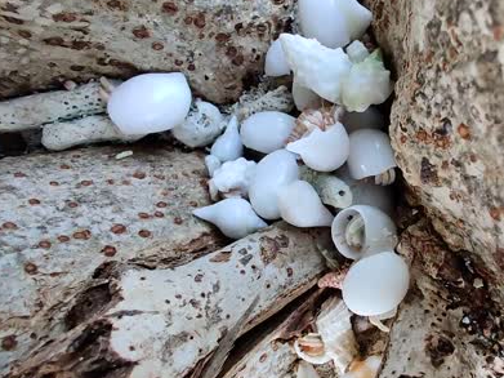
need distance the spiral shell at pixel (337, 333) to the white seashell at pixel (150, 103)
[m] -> 0.107
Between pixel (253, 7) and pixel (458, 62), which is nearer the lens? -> pixel (458, 62)
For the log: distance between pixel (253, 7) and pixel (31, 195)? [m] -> 0.103
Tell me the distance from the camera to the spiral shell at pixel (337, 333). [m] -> 0.410
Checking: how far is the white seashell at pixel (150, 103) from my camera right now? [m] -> 0.383
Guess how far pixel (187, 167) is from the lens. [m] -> 0.399
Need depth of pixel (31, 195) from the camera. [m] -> 0.355
